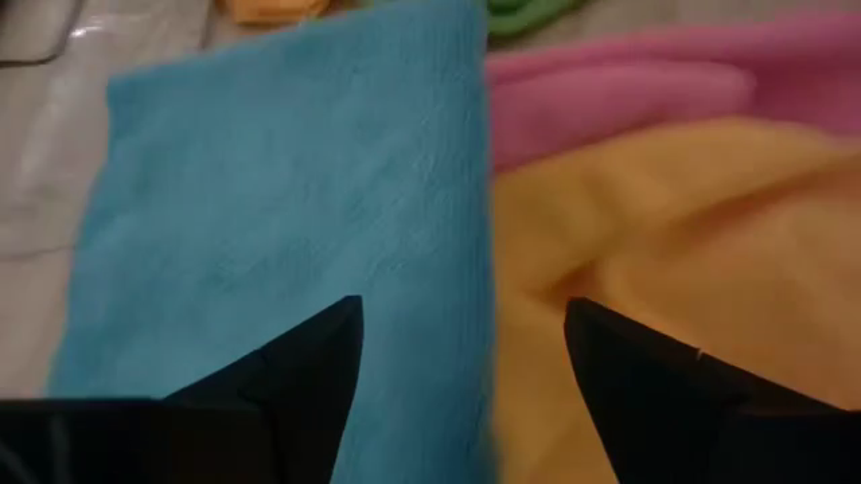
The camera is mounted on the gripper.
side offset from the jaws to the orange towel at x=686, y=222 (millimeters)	right: 76
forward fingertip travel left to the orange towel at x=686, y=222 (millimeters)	46
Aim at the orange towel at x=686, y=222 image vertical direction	up
